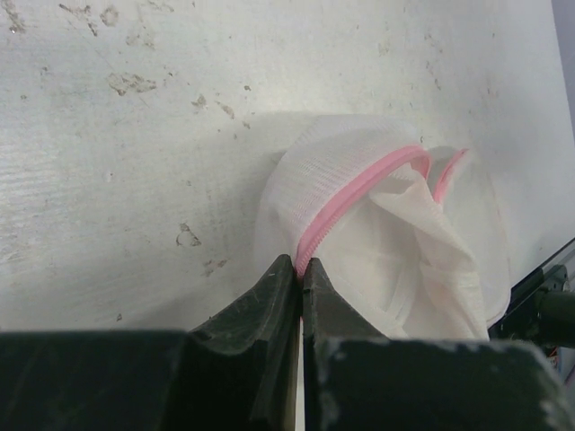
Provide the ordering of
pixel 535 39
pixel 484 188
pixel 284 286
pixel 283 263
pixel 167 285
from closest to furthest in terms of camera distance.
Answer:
pixel 284 286 < pixel 283 263 < pixel 167 285 < pixel 484 188 < pixel 535 39

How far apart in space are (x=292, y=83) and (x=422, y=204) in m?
0.11

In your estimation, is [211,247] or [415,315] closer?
[211,247]

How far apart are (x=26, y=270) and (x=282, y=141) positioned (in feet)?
0.48

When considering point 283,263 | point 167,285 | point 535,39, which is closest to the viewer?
point 283,263

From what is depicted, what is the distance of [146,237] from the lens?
19.2 centimetres

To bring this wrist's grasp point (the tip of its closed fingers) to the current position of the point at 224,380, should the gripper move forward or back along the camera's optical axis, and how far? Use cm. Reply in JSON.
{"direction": "back", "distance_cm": 10.2}

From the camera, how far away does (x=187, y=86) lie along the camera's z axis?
21.0 cm

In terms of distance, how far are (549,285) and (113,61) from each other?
0.50m

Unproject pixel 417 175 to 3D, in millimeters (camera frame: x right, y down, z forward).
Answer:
(79, -24, 232)

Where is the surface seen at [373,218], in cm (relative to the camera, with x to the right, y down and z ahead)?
(5.6, 0.2, 25.1)

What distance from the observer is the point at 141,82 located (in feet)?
0.65

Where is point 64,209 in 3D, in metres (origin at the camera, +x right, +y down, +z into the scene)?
(-0.096, -0.002, 0.173)

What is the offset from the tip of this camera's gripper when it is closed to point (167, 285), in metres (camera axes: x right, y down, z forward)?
(-0.064, 0.016, 0.046)

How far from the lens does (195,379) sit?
1.61 inches

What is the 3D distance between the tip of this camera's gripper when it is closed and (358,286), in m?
0.11

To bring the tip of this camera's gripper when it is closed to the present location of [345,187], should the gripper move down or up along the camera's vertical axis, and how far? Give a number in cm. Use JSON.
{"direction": "up", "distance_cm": 2.9}

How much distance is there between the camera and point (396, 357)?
31 millimetres

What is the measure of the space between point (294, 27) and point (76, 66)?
0.451ft

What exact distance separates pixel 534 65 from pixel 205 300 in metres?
0.53

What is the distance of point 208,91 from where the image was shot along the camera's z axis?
0.714 ft

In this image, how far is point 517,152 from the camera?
17.39 inches

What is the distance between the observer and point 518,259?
0.42m

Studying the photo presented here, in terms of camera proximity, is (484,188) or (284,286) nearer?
(284,286)

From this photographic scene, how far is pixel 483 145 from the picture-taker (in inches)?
15.59

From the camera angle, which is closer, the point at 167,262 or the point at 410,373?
the point at 410,373

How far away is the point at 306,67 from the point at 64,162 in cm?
15.8
